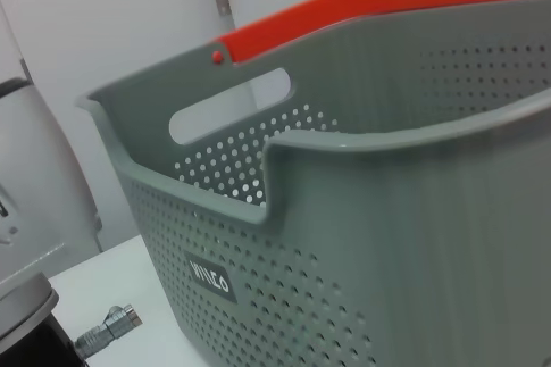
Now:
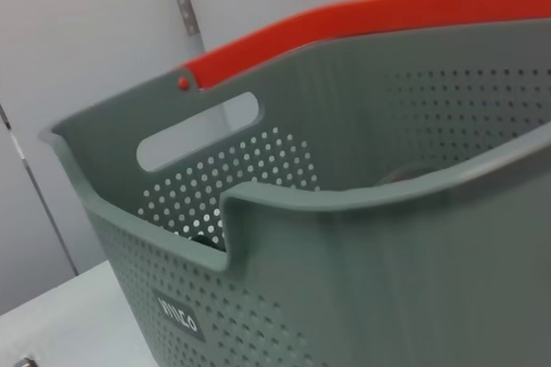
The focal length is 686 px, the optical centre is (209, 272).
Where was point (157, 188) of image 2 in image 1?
[188, 161]
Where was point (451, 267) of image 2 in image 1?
[492, 212]
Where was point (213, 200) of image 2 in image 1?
[242, 175]
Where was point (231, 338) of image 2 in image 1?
[264, 296]
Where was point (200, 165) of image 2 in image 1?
[231, 140]
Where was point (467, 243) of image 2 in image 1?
[509, 188]
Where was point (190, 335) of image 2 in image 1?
[221, 297]
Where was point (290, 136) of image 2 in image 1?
[320, 114]
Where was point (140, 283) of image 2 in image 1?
[172, 248]
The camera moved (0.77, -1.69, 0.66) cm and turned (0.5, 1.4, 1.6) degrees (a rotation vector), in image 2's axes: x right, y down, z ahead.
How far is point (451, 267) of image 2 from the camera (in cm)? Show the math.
Same point in image 1: (492, 212)
Lens distortion: small
Corrected for the turn = (492, 212) rotated by (-0.5, -1.4, -1.6) degrees = (471, 211)
Disparity in y = 211 - 267 = -56 px
Pixels from centre = 211 - 272 = -61 px
Depth = (focal length * move down - pixels from centre * move ahead) / disparity = (686 * (-1.69) - (-61) * 0.66) / (-56) = (-1159.34 - (-40.26)) / (-56) = -1119.08 / (-56) = 20.0 cm
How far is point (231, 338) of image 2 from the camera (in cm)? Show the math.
Same point in image 1: (264, 296)
Lens distortion: small
Corrected for the turn = (264, 296) rotated by (-0.5, -1.4, -1.6) degrees = (248, 301)
Disparity in y = 301 - 338 = -37 px
Pixels from centre = 301 - 272 = 29 px
Depth = (focal length * move down - pixels from centre * move ahead) / disparity = (686 * (-1.69) - 29 * 0.66) / (-37) = (-1159.34 - 19.14) / (-37) = -1178.48 / (-37) = 31.9 cm
